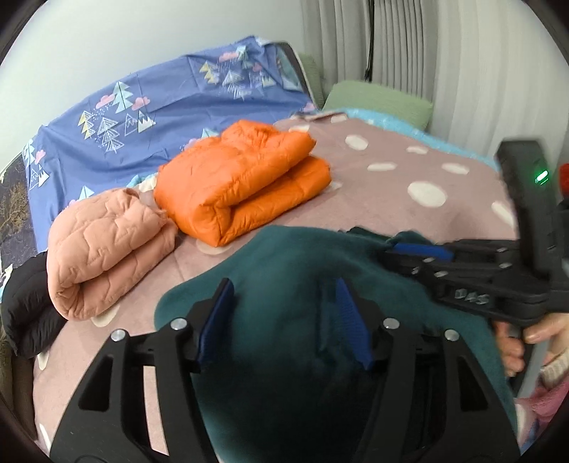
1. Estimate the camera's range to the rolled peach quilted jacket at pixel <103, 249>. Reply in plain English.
Relative to the camera, the rolled peach quilted jacket at pixel <103, 249> sits at a depth of 199 mm.
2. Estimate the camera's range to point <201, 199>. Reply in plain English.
Relative to the camera, point <201, 199> sits at a depth of 246 mm.
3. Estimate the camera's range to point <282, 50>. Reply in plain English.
Relative to the camera, point <282, 50> sits at a depth of 860 mm.
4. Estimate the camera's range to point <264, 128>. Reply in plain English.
Relative to the camera, point <264, 128> sits at a depth of 326 mm.
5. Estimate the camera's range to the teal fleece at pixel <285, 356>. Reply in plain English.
Relative to the camera, the teal fleece at pixel <285, 356> sits at a depth of 96 mm.
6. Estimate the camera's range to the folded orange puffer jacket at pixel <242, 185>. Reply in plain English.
Relative to the camera, the folded orange puffer jacket at pixel <242, 185> sits at a depth of 256 mm.
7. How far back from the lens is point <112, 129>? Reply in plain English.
Point <112, 129> sits 615 mm from the camera.
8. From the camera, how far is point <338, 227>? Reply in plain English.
By my estimate, point <338, 227> is 282 mm from the camera.
